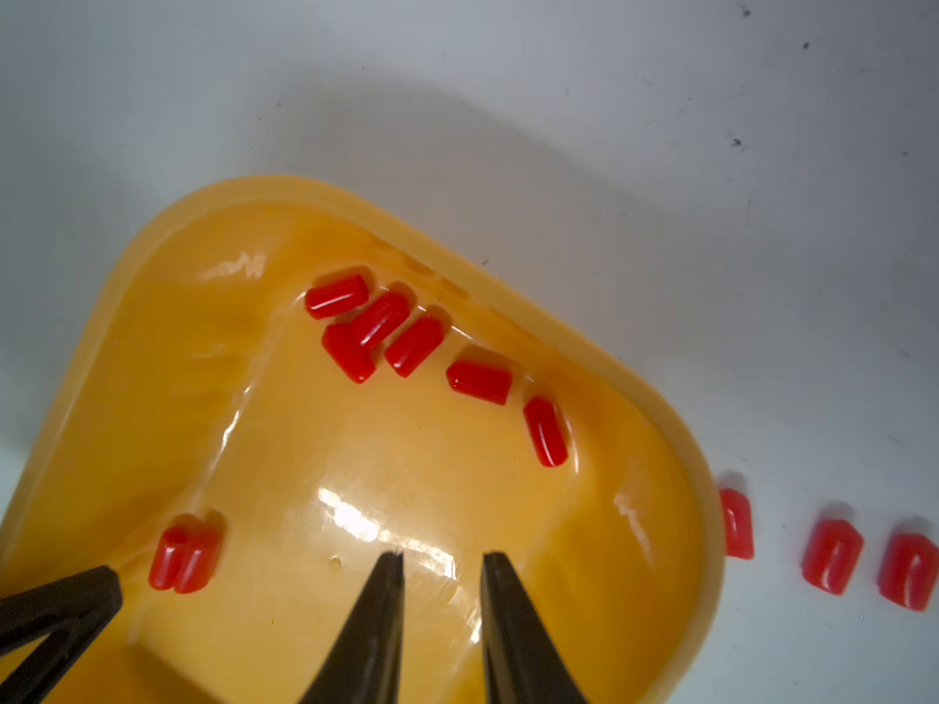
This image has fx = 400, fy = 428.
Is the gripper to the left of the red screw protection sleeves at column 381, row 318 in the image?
no
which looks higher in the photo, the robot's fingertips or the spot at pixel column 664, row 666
the robot's fingertips
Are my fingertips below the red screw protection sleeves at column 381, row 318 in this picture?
yes
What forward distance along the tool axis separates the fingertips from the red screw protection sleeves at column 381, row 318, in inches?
about 2.9 inches
